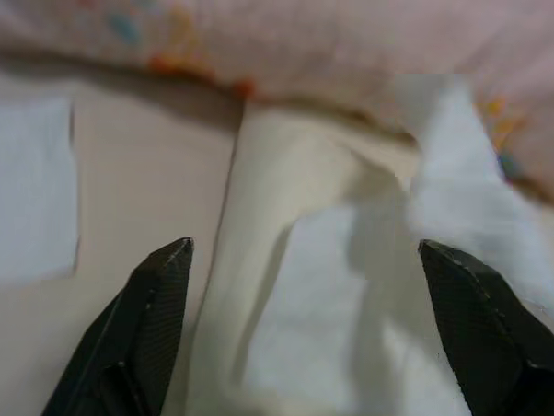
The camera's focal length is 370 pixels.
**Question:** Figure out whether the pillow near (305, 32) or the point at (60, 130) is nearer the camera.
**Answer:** The pillow near (305, 32)

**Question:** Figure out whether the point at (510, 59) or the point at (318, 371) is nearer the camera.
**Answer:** The point at (318, 371)

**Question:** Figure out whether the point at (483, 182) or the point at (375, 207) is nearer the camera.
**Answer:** The point at (483, 182)

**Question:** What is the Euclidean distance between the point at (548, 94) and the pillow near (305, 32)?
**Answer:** 0.117 m

